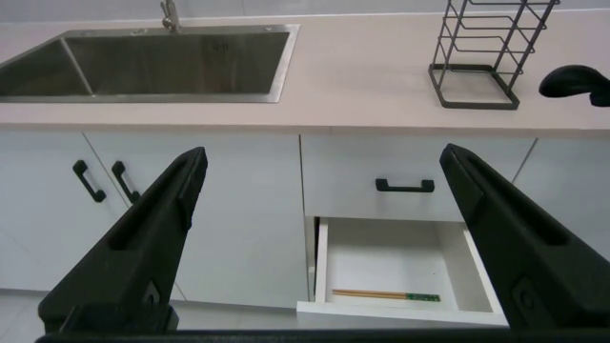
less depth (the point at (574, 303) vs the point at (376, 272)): The point at (574, 303).
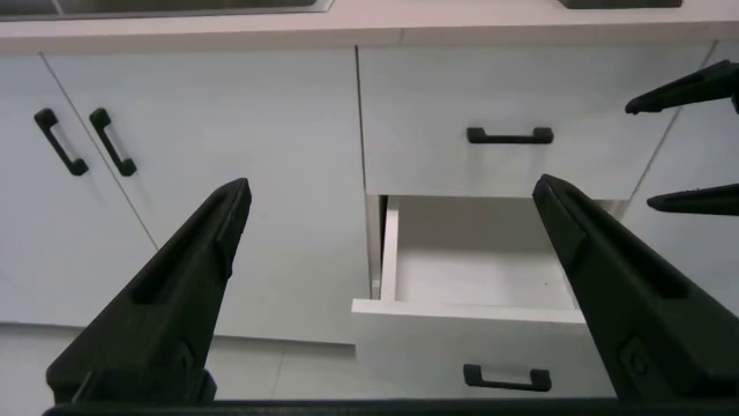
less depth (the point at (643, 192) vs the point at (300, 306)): The point at (643, 192).
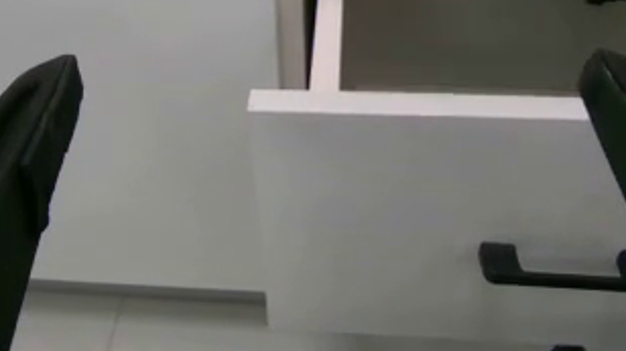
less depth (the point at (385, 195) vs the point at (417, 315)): The point at (385, 195).
